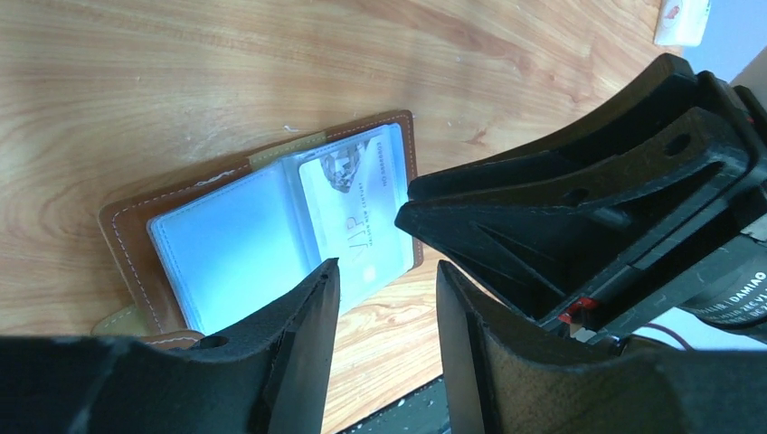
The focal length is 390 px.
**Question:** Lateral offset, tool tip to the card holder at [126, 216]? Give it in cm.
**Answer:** Measured sideways from the fingers, the position of the card holder at [126, 216] is 9.7 cm to the left.

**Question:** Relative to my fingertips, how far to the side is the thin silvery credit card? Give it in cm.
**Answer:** With respect to the gripper tips, the lateral displacement of the thin silvery credit card is 1.7 cm to the left.

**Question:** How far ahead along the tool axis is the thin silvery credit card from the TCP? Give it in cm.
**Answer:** To be level with the thin silvery credit card, the gripper must still advance 6.0 cm.

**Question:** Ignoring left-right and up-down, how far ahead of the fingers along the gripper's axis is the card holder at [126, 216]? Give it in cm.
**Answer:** Only counting the approach direction, the card holder at [126, 216] is forward of the fingertip plane by 1.1 cm.

